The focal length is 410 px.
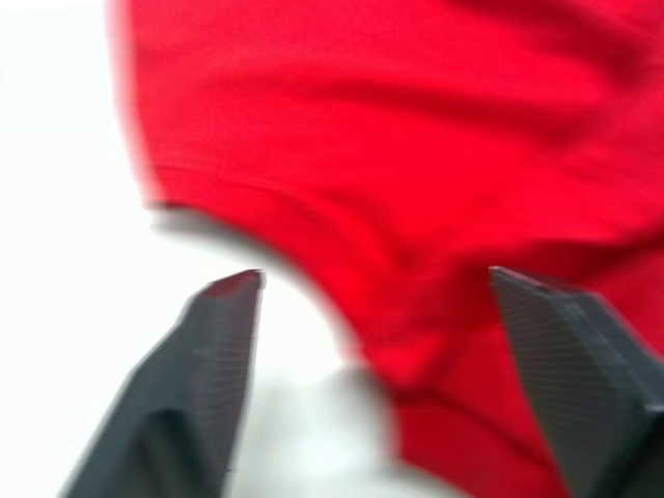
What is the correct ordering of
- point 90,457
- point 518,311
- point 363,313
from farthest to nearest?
point 363,313, point 518,311, point 90,457

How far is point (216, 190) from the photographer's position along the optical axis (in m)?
0.147

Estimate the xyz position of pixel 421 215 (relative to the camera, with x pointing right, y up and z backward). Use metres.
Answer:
(0.030, 0.011, -0.139)

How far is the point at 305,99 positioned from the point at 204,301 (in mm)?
109

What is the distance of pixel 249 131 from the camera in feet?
0.506

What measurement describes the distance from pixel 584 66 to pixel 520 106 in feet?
0.135

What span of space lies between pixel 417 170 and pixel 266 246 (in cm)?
6.1

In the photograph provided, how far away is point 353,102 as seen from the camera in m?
0.159

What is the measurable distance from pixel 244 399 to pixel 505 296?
0.061 meters

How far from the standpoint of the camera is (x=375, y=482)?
0.352ft

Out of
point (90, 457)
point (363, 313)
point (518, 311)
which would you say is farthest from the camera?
point (363, 313)

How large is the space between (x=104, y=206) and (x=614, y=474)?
0.172 m

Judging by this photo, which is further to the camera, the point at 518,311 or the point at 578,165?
the point at 578,165

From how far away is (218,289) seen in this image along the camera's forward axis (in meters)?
0.081

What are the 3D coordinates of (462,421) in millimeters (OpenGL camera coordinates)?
(36, -48, -113)

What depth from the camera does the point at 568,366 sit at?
0.069 m

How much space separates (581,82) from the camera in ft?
0.527

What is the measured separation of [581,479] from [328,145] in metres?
0.122

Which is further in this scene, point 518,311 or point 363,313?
point 363,313

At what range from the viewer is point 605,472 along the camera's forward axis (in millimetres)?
62

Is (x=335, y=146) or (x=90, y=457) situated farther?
(x=335, y=146)

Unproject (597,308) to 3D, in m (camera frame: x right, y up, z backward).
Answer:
(0.046, -0.010, -0.070)

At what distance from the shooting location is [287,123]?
156mm
